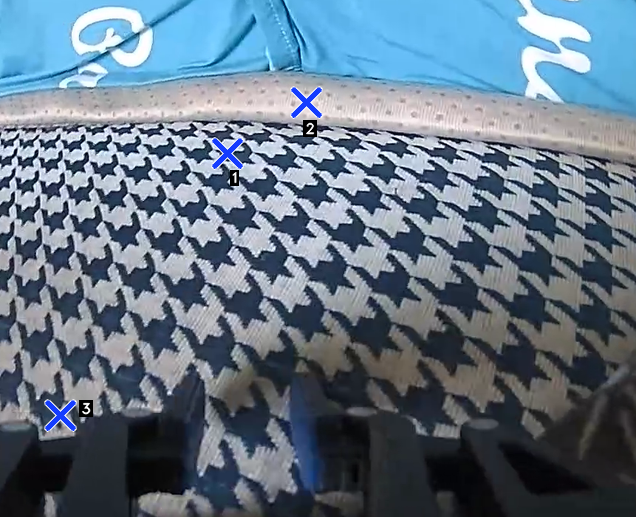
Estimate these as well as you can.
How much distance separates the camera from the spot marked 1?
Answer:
27.9cm
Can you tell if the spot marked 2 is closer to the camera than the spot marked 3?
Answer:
Nope
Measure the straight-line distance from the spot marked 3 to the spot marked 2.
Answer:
19.7cm
